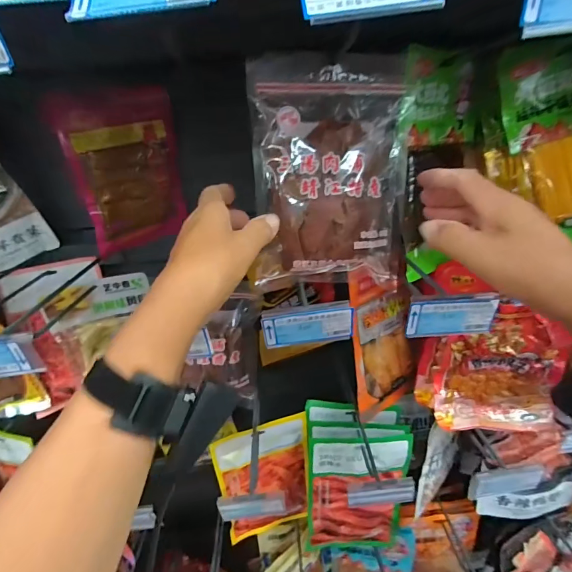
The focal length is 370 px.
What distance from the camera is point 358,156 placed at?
0.388m

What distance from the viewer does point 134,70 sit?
50.8 centimetres

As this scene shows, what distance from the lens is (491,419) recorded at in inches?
21.71

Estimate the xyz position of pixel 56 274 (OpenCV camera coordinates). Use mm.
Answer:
(-393, -20, 642)

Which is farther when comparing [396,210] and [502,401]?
[502,401]

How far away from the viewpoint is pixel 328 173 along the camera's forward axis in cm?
38.9

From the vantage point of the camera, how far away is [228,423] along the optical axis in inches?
32.08

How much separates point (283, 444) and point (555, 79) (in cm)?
64.7

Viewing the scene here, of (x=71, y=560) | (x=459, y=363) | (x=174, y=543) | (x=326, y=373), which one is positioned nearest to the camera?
(x=71, y=560)

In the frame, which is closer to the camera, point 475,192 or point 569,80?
point 475,192

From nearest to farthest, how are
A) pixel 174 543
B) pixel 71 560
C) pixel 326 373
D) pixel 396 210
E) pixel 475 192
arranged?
pixel 71 560 < pixel 475 192 < pixel 396 210 < pixel 326 373 < pixel 174 543

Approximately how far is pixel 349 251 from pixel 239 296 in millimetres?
201

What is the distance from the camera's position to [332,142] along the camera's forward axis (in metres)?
0.388

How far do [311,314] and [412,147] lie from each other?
0.261 m

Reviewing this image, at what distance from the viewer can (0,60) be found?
0.249m

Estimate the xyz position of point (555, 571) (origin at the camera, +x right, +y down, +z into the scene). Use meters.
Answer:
(0.561, 0.594, 0.779)

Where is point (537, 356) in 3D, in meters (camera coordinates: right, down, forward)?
(0.346, 0.096, 0.514)

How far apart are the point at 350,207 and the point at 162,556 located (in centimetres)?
108.2

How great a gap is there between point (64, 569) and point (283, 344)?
223 mm

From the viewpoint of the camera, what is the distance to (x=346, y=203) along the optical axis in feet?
1.306

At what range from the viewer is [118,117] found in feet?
1.752

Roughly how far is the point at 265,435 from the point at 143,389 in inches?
16.39

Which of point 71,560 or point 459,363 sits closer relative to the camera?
point 71,560
